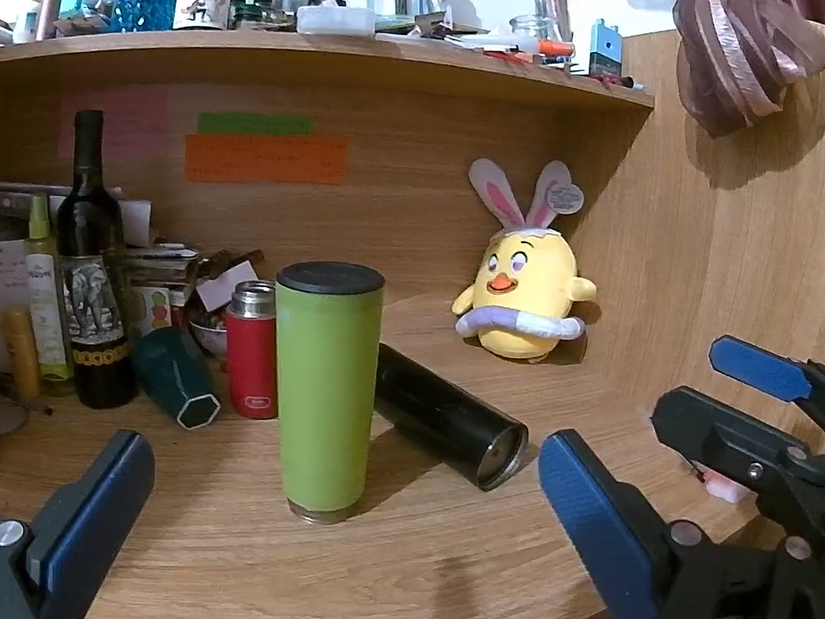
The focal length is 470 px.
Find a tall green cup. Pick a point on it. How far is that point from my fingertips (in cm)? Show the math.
Where the fingertips would meet: pixel (349, 425), depth ≈ 13.1 cm
Tall green cup: pixel (329, 306), depth ≈ 25.8 cm
Forward = object depth - fingertip depth = 25.8 - 13.1 = 12.7 cm
Right of the fingertips ≈ -1.1 cm
Down from the fingertips ≈ -3.4 cm
Straight-line distance = sqrt(forward^2 + right^2 + down^2) = sqrt(12.7^2 + (-1.1)^2 + (-3.4)^2) = 13.2 cm
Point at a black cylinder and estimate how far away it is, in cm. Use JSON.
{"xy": [476, 439], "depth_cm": 34.5}
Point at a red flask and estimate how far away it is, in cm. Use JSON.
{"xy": [248, 316], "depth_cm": 41.6}
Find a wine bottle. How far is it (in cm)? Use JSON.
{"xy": [89, 217], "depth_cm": 38.2}
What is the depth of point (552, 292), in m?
0.549
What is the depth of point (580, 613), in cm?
22.6
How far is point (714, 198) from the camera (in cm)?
36.4
